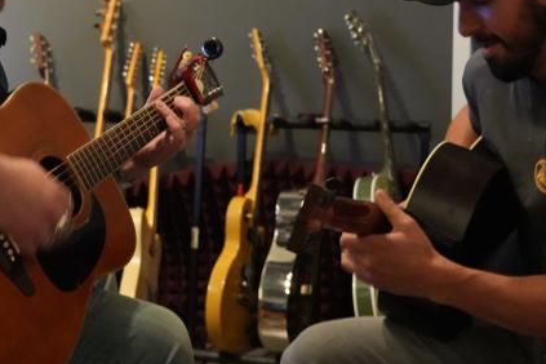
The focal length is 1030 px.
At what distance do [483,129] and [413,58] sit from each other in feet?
4.98

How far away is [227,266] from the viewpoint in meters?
3.20

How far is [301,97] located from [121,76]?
0.66 m

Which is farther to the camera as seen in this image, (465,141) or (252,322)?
(252,322)

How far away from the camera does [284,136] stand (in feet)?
11.6

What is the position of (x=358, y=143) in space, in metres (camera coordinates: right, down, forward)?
(0.28, -0.13, 3.47)

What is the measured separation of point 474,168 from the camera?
5.84 feet

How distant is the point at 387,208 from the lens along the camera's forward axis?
5.48 feet

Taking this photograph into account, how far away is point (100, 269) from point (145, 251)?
1482 mm

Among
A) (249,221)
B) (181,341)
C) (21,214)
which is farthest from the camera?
(249,221)

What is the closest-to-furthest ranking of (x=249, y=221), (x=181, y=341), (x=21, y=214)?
1. (x=21, y=214)
2. (x=181, y=341)
3. (x=249, y=221)

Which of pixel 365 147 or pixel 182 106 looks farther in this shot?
pixel 365 147

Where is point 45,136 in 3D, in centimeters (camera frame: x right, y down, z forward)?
(-38, -8, 170)

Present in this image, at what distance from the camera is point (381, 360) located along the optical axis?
1813 millimetres

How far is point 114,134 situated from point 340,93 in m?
1.74

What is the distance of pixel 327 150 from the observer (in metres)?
3.35

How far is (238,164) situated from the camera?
3.49 meters

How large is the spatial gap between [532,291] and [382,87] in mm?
1784

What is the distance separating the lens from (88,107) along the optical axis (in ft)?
12.2

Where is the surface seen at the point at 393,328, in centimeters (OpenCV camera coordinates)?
(21, 26, 187)

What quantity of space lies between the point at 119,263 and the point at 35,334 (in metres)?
0.37

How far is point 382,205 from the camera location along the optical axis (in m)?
1.68

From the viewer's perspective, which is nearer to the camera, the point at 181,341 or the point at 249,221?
the point at 181,341
